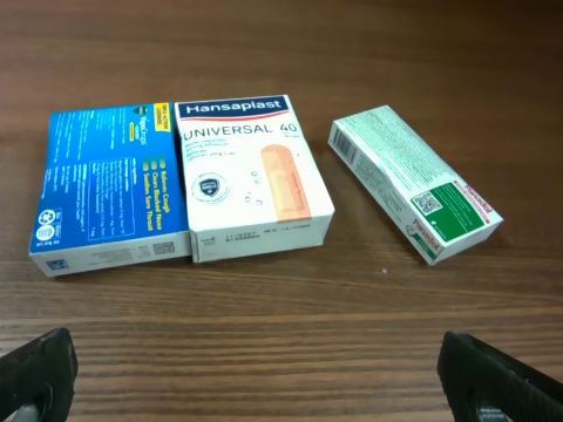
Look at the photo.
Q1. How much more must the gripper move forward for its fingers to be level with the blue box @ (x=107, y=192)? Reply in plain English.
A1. Approximately 126 mm.

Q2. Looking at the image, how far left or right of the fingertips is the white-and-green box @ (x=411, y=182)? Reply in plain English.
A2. Just about 91 mm to the right.

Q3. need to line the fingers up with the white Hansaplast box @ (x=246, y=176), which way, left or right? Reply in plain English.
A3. Left for the white Hansaplast box @ (x=246, y=176).

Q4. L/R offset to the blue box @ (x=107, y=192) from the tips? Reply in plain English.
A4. Probably 91 mm to the left.

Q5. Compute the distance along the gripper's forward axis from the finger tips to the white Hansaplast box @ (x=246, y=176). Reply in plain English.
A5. That'd be 134 mm.

